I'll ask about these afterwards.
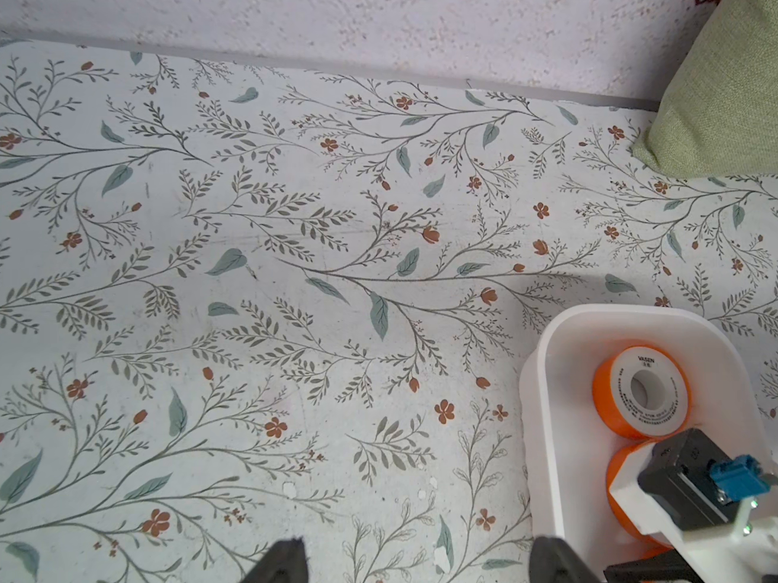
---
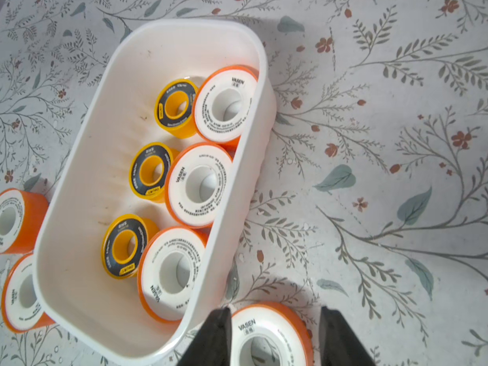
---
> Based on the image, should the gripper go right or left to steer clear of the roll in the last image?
Right
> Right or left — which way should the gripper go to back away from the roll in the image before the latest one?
Left
